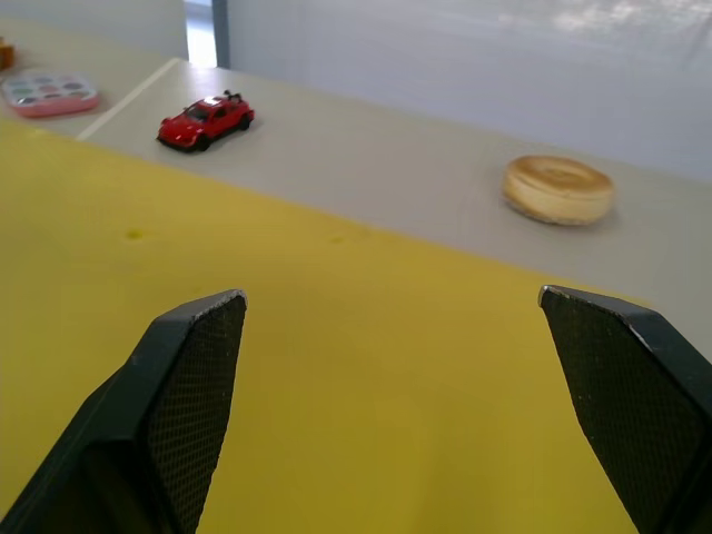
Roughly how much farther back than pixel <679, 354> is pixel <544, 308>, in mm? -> 38 millimeters
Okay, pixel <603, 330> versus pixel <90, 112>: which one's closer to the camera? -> Pixel <603, 330>
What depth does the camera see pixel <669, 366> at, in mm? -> 62 millimeters
